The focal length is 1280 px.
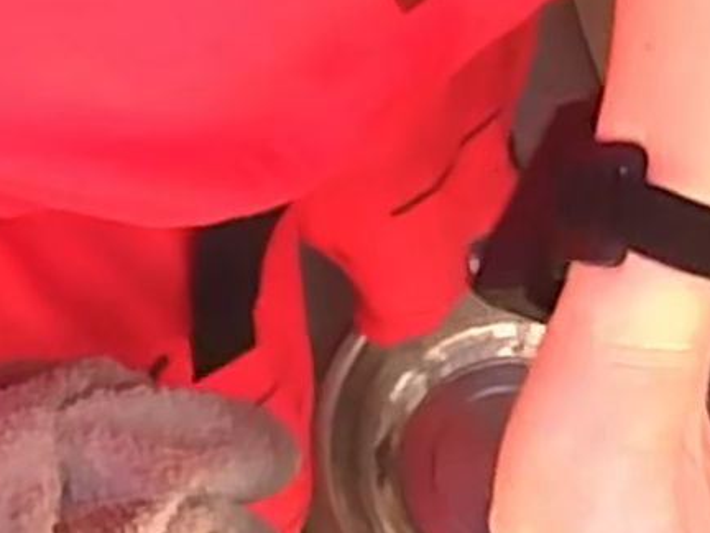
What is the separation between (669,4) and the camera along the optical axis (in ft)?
1.14

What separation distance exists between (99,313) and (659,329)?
0.865 feet

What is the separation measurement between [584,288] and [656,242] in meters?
0.03

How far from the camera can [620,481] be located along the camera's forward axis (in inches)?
14.01

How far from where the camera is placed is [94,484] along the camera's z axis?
1.235ft

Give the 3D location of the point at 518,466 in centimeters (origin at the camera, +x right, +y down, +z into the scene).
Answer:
(4.9, 5.9, 37.5)

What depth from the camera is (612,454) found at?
356 mm

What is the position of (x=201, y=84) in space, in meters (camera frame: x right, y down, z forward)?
(-0.040, -0.048, 0.350)

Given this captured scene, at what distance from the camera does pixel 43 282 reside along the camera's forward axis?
50.2 centimetres

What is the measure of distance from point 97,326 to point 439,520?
30.10 inches

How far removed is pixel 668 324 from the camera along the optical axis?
0.35 metres

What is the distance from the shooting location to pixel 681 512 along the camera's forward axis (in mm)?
361

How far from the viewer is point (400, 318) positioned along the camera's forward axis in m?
1.06

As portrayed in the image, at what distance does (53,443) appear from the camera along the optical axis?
1.217 ft

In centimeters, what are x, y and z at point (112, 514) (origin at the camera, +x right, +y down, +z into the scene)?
(-6.7, 6.9, 36.1)
